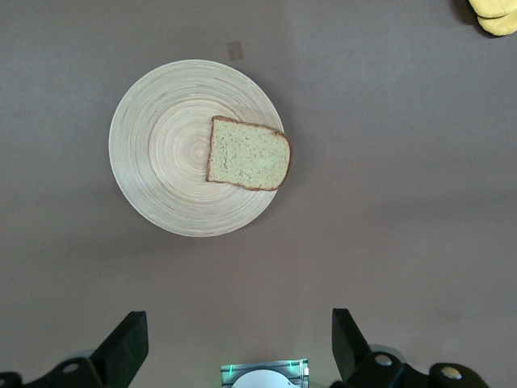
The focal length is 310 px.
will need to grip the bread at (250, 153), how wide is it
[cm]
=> 14.1 cm.
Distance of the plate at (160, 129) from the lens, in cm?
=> 54.7 cm.
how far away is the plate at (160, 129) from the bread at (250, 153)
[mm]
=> 166 mm.
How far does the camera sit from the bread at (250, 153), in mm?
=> 530 mm.
